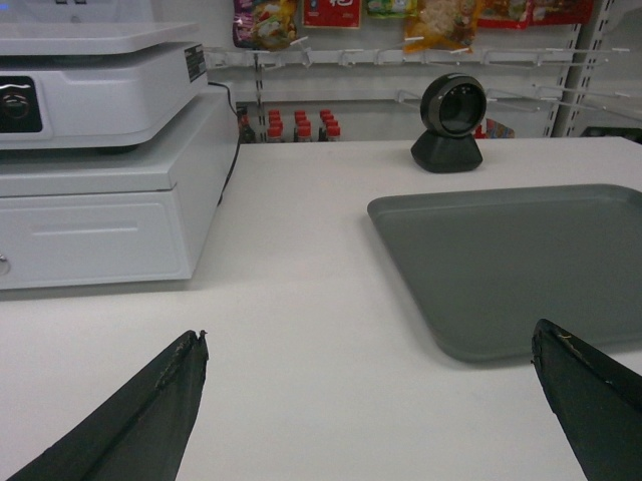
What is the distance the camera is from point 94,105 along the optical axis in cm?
28.6

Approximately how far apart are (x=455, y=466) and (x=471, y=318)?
0.13 meters

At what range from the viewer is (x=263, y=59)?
3.692ft

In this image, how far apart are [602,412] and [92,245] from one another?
350mm

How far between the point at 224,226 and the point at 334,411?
0.28 meters

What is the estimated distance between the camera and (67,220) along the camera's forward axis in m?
0.31

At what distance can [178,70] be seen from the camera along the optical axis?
39.2 centimetres

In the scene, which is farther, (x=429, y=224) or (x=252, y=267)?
(x=429, y=224)

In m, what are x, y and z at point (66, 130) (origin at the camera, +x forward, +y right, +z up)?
(0.288, -0.186, 0.083)

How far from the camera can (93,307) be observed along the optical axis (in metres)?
0.34

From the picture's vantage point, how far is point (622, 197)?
0.52 metres

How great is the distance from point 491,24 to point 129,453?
1.31 metres

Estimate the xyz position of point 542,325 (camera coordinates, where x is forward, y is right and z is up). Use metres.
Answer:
(0.097, 0.053, -0.019)

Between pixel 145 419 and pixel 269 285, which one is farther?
pixel 269 285

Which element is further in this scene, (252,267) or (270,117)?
(270,117)

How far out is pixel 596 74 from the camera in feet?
4.01

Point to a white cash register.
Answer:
(95,150)

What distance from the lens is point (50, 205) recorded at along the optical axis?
0.31 metres
